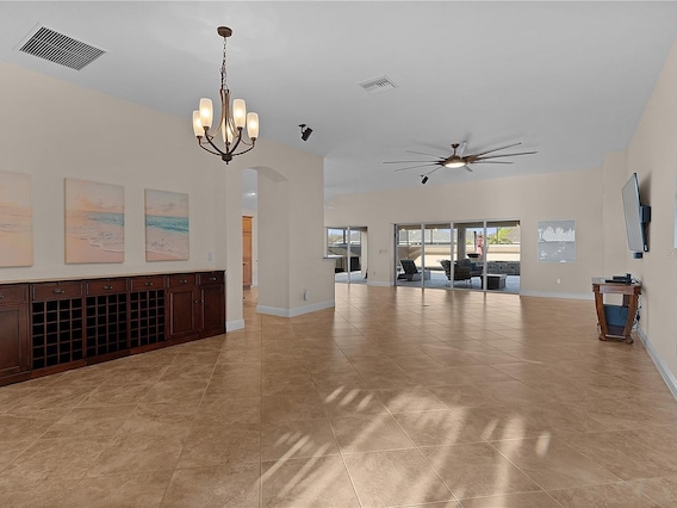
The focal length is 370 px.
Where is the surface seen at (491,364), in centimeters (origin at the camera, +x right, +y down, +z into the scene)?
(164, 119, 401)

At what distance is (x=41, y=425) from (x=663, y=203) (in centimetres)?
569

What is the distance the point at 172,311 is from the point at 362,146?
4.20 meters

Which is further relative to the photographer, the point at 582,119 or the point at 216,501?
the point at 582,119

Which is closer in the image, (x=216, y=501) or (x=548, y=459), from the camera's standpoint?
(x=216, y=501)

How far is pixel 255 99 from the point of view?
14.6ft

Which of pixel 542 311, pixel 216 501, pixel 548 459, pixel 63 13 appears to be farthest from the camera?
pixel 542 311

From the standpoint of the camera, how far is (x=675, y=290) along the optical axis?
3.30 m

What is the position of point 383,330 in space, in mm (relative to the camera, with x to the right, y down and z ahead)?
(670, 1162, 5589)

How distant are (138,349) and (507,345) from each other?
4.58 metres

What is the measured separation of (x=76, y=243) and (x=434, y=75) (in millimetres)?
4289

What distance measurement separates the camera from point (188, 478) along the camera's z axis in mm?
2011

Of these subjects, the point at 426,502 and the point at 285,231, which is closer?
the point at 426,502

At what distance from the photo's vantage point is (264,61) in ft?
11.6

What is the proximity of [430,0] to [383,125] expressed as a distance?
9.24 feet

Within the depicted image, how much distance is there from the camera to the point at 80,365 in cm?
381

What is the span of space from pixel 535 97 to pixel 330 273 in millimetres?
4658

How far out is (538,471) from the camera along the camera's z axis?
2103mm

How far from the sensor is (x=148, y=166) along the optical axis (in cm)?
465

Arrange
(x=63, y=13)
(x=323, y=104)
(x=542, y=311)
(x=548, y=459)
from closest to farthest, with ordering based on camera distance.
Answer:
(x=548, y=459), (x=63, y=13), (x=323, y=104), (x=542, y=311)

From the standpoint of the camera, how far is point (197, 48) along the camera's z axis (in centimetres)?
327

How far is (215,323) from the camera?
5223 millimetres

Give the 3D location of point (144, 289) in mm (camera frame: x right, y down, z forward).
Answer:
(-2358, 427, 4404)
